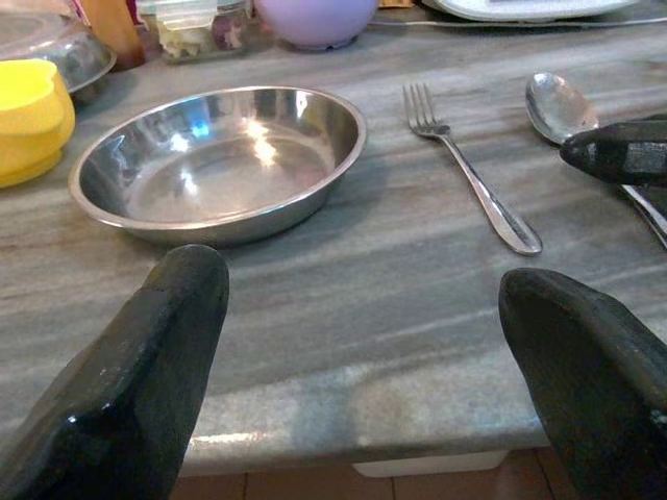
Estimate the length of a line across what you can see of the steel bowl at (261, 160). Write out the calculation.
True size: about 15.2 cm
Edge pixels: (74, 198), (365, 140)
Size in the image = sqrt((365 - 74)^2 + (198 - 140)^2) = 297 px
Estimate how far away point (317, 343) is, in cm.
17.2
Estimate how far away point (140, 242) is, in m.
0.229
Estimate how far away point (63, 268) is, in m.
0.219
